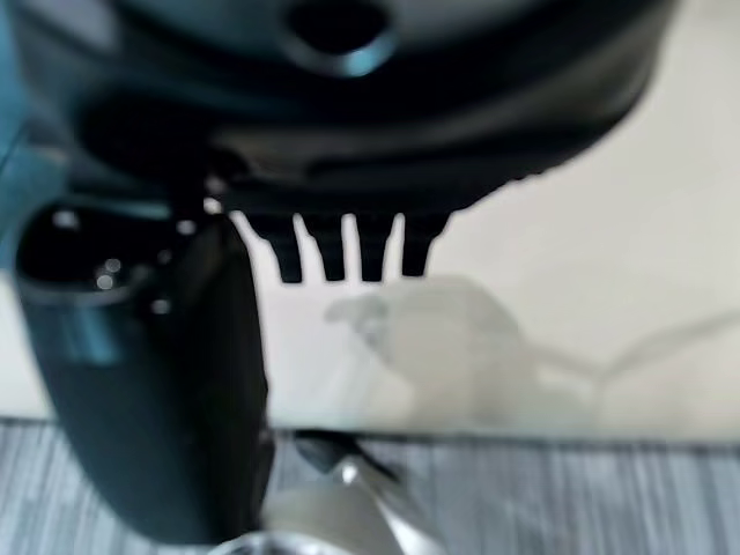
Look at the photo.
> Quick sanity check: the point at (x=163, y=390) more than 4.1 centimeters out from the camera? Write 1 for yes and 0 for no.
1
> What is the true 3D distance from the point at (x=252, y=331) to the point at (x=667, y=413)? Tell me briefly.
Approximately 31.3 centimeters.
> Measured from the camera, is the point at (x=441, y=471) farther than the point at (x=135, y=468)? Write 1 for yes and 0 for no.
1
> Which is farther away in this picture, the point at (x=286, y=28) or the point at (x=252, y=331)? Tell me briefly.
the point at (x=252, y=331)
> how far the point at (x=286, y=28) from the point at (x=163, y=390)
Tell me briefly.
I get 6.3 centimeters.
